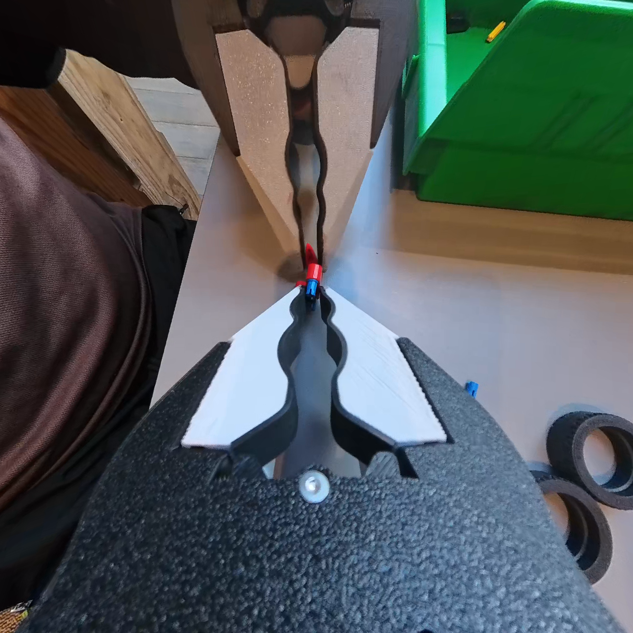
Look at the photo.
Query: The red connector at pixel (314, 272) or the point at (480, 454), which one's closer?
Result: the point at (480, 454)
Query: depth from camera for the point at (191, 128)
Result: approx. 1.059 metres
Query: Tell me the distance between the camera and the point at (62, 313).
Result: approx. 0.178 metres
Query: What's the z-distance of the point at (97, 461) from the camera?
Result: approx. 0.210 metres
Query: Less than 0.1 metres between the lens and the point at (382, 376)? Write 1 for yes and 0 for no.
Result: 1
Query: Is the point at (185, 490) at a shallower depth than the point at (38, 350)? Write 1 for yes and 0 for no.
Result: 1
Query: Determine the distance from the point at (62, 313) to the point at (38, 350).
Result: approx. 0.026 metres
